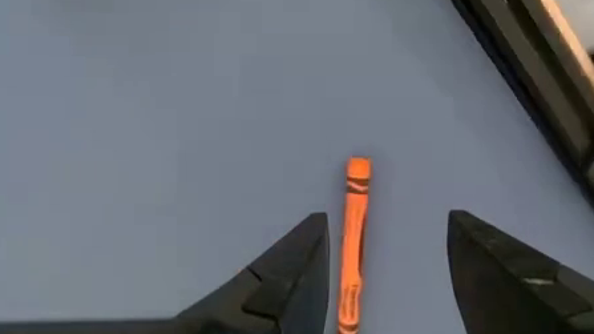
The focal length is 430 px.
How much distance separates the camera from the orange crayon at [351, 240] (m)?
The depth is 0.170 m.

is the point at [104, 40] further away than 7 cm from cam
yes

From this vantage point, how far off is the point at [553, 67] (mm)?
The point at [553, 67] sits about 157 mm away.

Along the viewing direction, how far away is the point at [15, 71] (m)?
The camera is 0.162 m from the point at [15, 71].

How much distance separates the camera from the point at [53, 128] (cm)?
16.5 cm.

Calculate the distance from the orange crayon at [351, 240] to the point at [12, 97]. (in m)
Just about 0.134 m.

